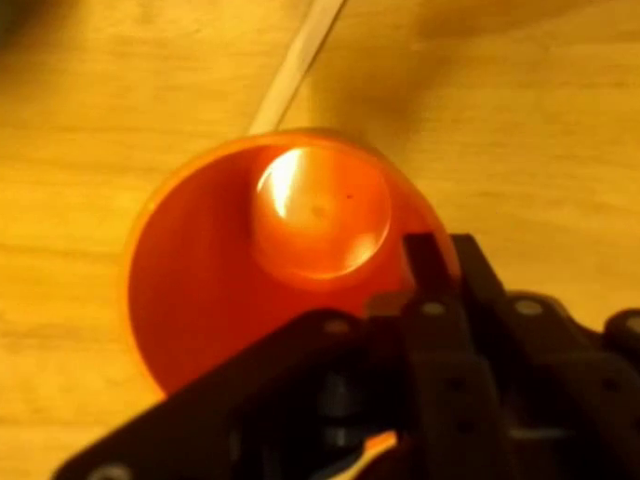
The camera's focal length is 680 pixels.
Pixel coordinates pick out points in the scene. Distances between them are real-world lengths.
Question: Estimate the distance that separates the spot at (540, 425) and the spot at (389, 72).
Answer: 21.8 centimeters

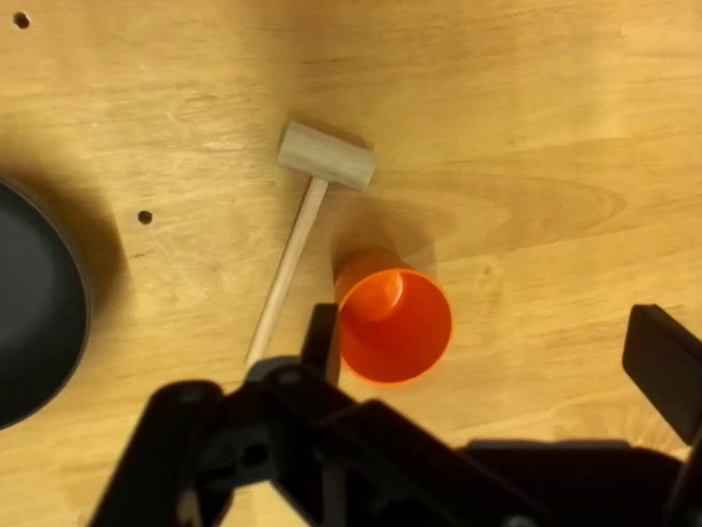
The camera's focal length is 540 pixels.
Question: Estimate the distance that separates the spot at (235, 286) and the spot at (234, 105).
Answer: 12.6 centimeters

